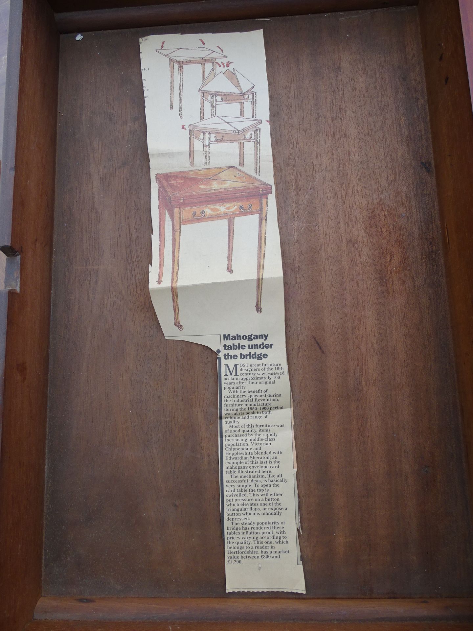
[request] How far does the camera sit from the yellowed newsprint paper in centimetres? Leave out the unit.
[reply] 40.2
[request] How far is the spot at (126, 87) from me, looking through this camera in centimetres? Leave out the unit.
[reply] 42.8
[request] So how far away from us is the spot at (76, 404) in this picture in centimetres? Leave out the unit.
[reply] 40.0
